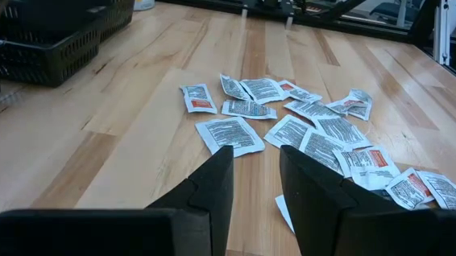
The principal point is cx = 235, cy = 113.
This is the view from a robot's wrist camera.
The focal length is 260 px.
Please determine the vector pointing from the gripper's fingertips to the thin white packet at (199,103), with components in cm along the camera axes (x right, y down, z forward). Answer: -4.9, -3.0, 18.1
